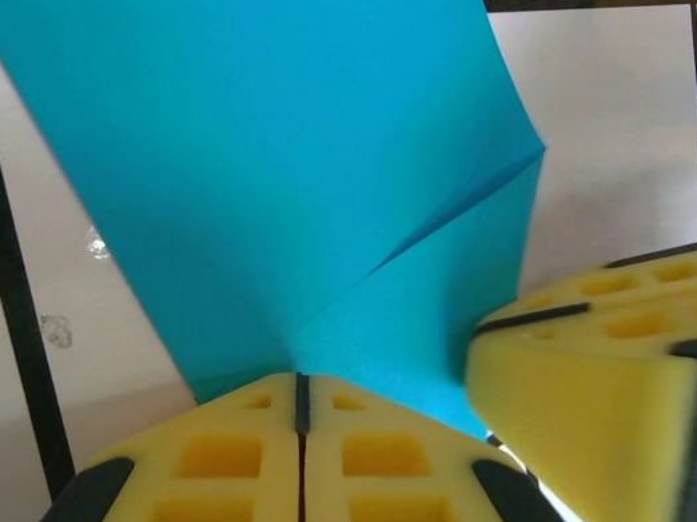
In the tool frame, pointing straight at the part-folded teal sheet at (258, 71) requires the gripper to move up.
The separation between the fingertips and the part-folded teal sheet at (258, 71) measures 0.058 m.
